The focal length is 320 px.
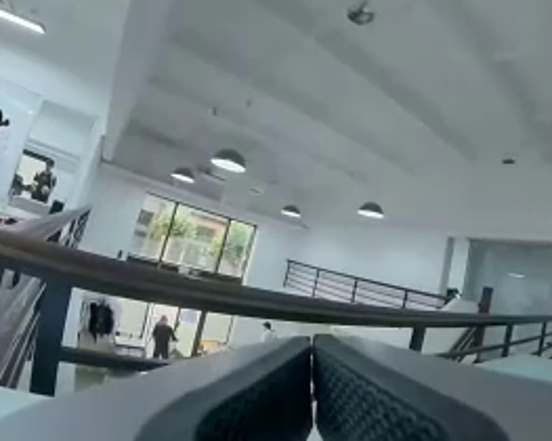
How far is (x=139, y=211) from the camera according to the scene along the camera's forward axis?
7.881 m

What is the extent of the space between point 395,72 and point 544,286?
18.004ft

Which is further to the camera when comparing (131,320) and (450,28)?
(131,320)

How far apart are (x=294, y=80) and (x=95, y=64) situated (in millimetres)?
3345

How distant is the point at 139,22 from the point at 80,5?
11.471 feet

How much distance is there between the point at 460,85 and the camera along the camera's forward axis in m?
3.555

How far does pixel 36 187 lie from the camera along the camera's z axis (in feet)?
16.705

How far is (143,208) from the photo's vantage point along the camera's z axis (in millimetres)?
7889

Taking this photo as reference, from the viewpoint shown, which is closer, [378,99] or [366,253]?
[378,99]

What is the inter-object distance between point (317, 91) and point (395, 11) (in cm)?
210.6

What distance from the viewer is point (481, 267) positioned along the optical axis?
6.240 metres

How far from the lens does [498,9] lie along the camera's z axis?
7.124 feet

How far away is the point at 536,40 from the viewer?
7.568ft

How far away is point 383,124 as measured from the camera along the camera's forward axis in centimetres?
527.8

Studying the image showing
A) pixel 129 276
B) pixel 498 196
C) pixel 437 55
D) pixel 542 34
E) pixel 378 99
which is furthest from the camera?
pixel 498 196

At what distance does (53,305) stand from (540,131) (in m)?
5.818

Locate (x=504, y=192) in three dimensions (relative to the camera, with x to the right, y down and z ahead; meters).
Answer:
(4.546, -0.504, 5.320)

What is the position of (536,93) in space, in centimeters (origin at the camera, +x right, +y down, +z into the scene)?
(335.0, -161.4, 308.1)

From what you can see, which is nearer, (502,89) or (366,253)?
(502,89)

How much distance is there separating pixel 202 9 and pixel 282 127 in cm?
308.0

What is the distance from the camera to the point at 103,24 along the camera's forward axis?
406.9cm

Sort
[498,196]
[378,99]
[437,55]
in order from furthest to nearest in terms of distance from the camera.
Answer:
[498,196]
[378,99]
[437,55]

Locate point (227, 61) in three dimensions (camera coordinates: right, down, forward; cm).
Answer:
(-79.0, -243.7, 453.5)
